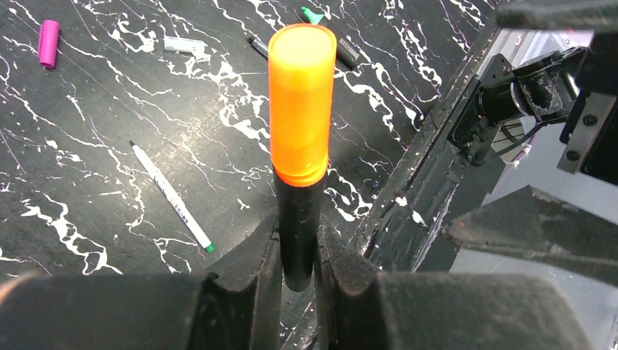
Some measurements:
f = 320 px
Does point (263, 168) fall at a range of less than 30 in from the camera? Yes.
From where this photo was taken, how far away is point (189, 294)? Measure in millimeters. Approx. 34 mm.
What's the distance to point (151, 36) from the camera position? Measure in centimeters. Approx. 32.9 cm.
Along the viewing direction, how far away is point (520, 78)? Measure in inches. Approx. 16.0 in.
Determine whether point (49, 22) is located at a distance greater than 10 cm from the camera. Yes.
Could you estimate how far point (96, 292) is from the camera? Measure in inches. Approx. 1.3 in.
